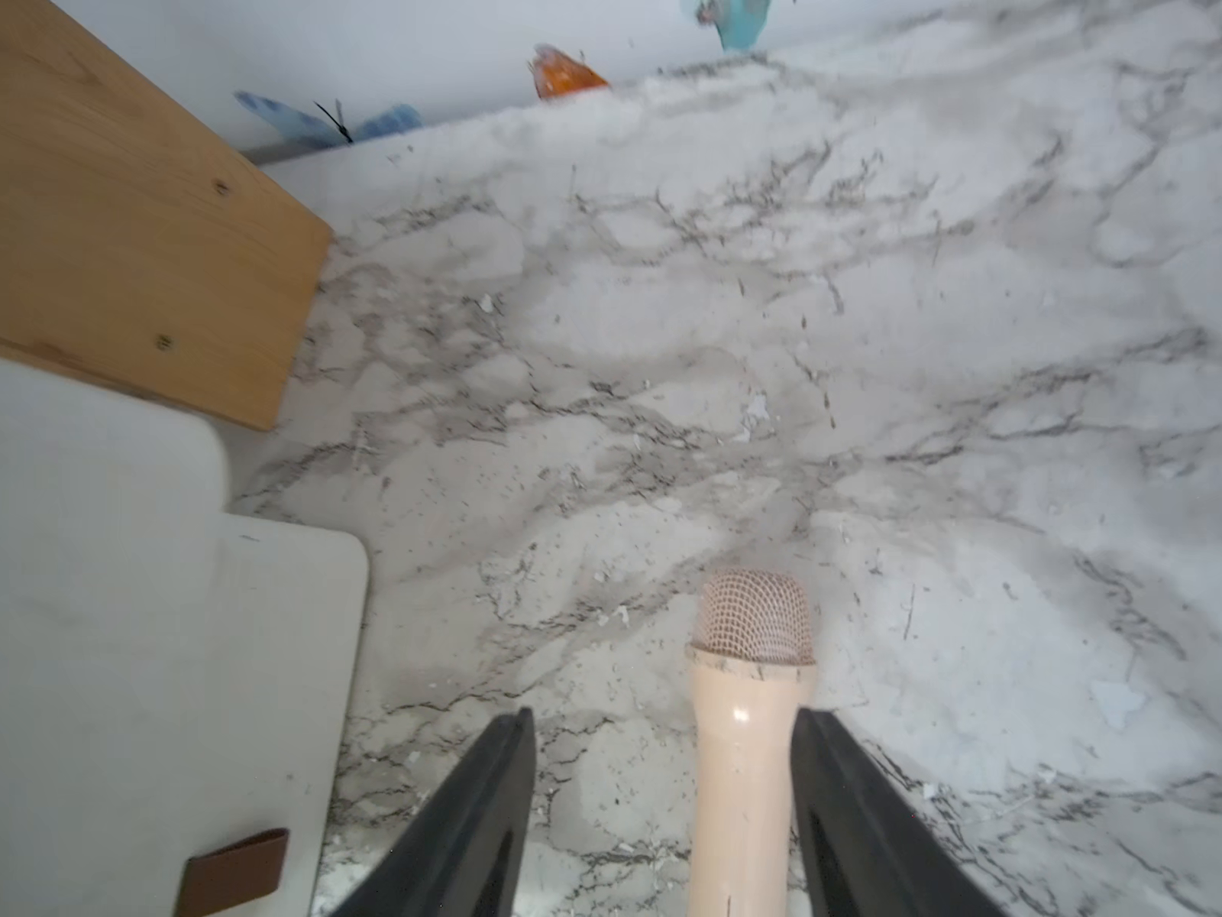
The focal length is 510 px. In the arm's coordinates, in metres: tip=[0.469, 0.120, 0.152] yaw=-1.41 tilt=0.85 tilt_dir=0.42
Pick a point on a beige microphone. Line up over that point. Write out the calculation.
Beige microphone: pixel (754, 673)
Where the gripper would land: (724, 707)
Error right in the picture ≈ 0.011 m
Error up in the picture ≈ 0.010 m
Picture right, in the arm's axes = (cos(yaw), sin(yaw)) = (cos(-1.41), sin(-1.41)) = (0.160, -0.987)
Picture up, in the arm's axes = (-sin(yaw), cos(yaw)) = (0.987, 0.160)
Move = error right × picture right + error up × picture up = 0.011 × (0.160, -0.987) + 0.010 × (0.987, 0.160) = (0.012, -0.009) m
Target = tip + move = (0.469, 0.120) + (0.012, -0.009) = (0.481, 0.111) m
Distance to move = √(0.012² + (-0.009)²) = 0.015 m
Lined up already (within 0.02 m)? 0.015 < 0.02, so yes
